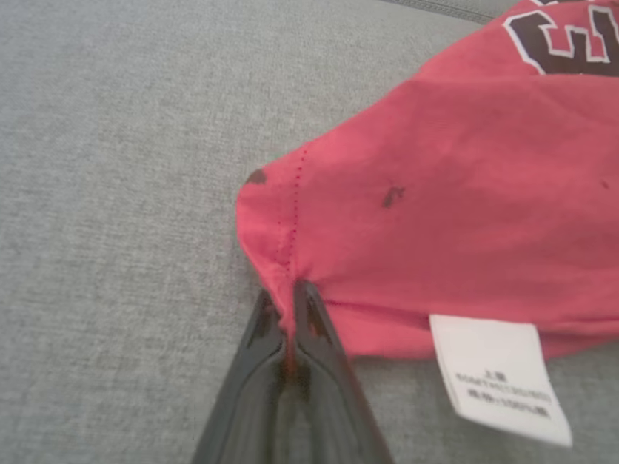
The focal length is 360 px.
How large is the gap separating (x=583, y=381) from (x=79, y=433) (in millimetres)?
129

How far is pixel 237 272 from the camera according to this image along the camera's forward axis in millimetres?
98

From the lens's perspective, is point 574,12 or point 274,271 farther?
point 574,12

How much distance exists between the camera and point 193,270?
9.6 centimetres

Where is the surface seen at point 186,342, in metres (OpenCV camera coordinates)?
(-0.030, 0.027, 0.084)

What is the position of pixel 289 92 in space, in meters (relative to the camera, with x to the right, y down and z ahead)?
(-0.009, -0.058, 0.156)

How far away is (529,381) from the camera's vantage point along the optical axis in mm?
84

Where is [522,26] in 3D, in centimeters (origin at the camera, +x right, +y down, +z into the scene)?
(9.8, -9.5, 17.7)

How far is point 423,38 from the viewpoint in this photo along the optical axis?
0.227m

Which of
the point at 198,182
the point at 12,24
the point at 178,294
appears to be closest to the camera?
the point at 178,294

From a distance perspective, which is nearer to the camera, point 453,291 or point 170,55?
point 453,291

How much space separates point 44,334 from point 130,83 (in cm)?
10.2

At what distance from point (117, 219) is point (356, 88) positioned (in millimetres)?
118

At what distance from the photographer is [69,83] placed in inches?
5.28

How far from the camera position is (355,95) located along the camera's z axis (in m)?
0.164

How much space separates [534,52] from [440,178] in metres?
0.119

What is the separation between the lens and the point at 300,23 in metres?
0.205

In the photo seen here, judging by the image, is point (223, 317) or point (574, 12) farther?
point (574, 12)

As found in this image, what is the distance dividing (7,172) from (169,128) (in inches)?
2.02

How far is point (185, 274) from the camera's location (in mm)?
95

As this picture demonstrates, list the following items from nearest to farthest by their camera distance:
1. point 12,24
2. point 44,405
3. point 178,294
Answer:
point 44,405 → point 178,294 → point 12,24

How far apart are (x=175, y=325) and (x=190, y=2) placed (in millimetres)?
190

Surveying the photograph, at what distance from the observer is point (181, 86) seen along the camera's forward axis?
5.68 inches
